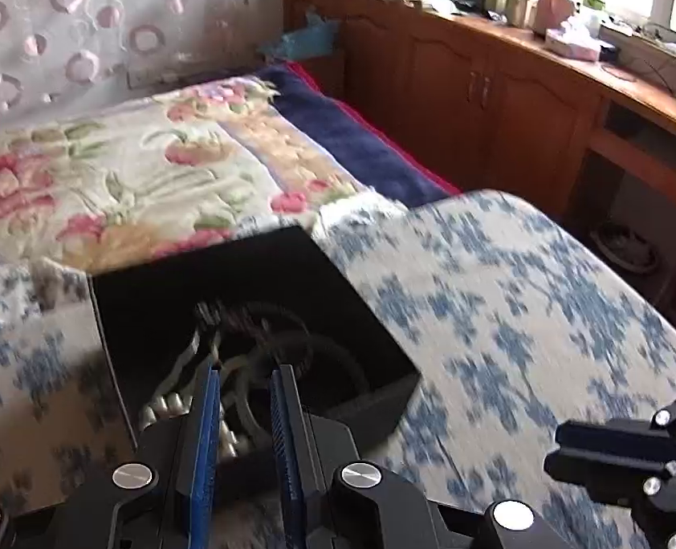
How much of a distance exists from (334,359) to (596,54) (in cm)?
140.9

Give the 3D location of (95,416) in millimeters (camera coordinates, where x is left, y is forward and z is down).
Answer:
(127, 234, 78)

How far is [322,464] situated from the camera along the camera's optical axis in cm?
8.7

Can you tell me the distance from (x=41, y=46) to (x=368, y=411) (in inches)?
76.67

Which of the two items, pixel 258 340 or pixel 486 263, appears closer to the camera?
pixel 258 340

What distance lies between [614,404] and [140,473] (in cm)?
30.9

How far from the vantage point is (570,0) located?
1.275m

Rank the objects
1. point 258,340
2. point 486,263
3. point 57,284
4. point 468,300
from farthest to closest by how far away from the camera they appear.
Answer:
point 57,284
point 486,263
point 468,300
point 258,340

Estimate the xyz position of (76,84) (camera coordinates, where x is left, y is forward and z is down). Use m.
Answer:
(1.025, 1.677, -0.771)

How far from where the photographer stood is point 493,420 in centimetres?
26.9

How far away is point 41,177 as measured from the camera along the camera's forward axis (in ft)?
2.975

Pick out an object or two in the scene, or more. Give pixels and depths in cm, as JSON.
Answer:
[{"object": "wooden cabinet", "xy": [528, 89], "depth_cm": 127.6}, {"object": "floral bedspread", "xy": [86, 176], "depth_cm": 92.6}]

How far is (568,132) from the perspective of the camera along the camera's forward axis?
1.224 metres

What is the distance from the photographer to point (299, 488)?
0.267 feet

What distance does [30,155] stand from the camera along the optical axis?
38.01 inches

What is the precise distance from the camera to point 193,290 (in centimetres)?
27.1

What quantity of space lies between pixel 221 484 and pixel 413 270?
0.221 meters

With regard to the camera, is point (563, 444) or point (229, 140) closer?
point (563, 444)
